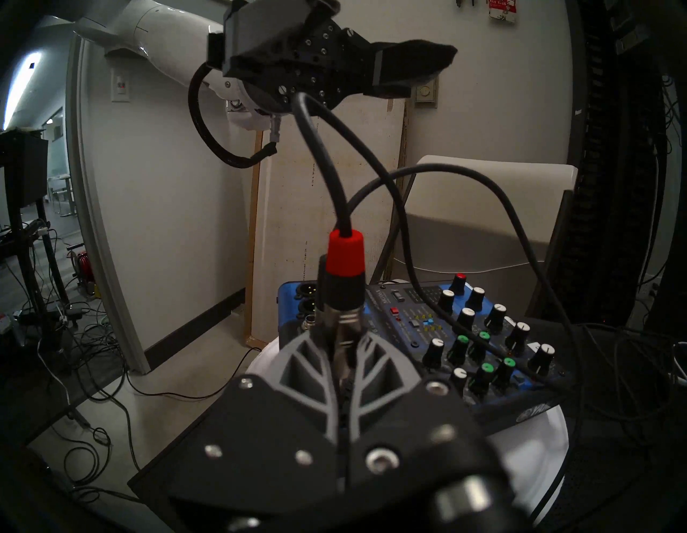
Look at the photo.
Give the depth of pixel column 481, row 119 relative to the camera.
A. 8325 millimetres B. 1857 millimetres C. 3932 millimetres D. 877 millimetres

D. 877 millimetres

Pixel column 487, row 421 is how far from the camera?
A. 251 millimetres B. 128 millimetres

B. 128 millimetres

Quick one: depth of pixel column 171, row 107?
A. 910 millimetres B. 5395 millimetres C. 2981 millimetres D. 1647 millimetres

A. 910 millimetres

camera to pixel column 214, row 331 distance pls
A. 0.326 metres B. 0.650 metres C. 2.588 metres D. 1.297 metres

D. 1.297 metres

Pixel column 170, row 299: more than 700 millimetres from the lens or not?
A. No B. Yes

B. Yes

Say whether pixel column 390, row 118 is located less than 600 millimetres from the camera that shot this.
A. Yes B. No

B. No

